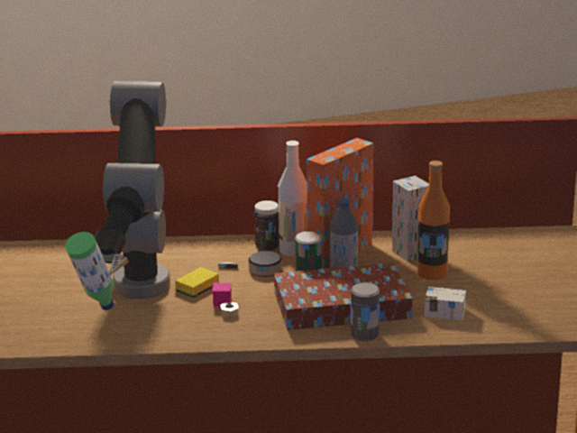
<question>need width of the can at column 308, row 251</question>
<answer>0.06 meters</answer>
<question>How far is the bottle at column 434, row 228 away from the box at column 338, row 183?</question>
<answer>0.27 meters</answer>
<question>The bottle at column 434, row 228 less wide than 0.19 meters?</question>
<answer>Yes</answer>
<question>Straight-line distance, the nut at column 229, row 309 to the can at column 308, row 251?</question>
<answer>0.26 meters</answer>
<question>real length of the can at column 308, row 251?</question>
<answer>0.09 meters</answer>
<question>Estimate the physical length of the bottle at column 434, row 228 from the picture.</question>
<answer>0.31 meters</answer>
